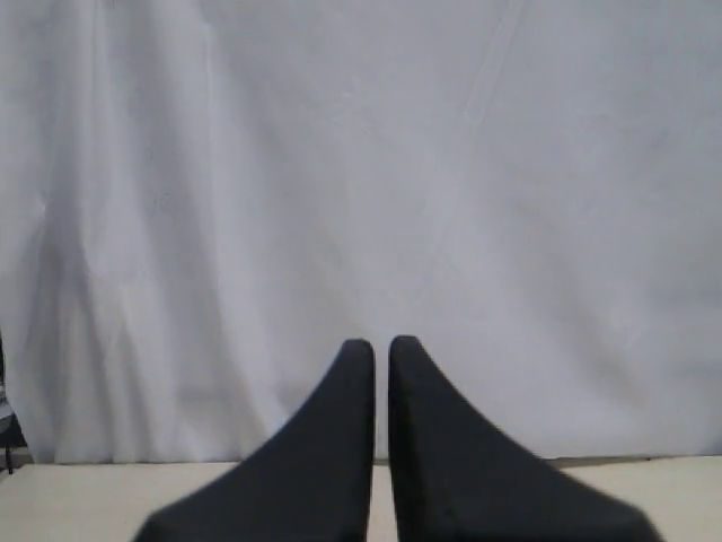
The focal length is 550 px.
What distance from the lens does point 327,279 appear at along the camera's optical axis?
0.75 m

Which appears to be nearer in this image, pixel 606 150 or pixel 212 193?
pixel 606 150

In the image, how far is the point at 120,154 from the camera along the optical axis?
0.76 meters

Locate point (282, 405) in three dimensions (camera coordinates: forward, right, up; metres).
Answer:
(0.802, -0.111, -0.226)

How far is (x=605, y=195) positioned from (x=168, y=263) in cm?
58.1

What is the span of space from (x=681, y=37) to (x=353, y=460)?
2.385ft

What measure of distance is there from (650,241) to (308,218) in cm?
42.3

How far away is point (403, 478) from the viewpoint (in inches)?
3.70

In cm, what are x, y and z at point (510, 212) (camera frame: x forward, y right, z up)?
(69.2, 18.7, 4.5)

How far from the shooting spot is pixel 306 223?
2.422 feet

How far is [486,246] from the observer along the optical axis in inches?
27.62

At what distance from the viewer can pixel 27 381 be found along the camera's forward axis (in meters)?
0.86

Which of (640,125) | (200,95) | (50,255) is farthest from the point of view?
(50,255)

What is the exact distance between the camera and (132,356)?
0.81m

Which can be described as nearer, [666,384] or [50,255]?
[666,384]

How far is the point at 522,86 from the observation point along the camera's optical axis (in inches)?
26.36

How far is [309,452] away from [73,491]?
0.92 m

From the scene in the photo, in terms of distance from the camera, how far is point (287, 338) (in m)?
0.77

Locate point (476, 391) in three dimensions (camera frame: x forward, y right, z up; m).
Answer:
(0.723, 0.151, -0.184)

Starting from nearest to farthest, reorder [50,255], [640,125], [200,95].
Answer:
[640,125]
[200,95]
[50,255]

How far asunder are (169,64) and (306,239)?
0.29 meters

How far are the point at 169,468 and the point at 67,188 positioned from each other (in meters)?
0.44

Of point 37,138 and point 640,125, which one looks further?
point 37,138
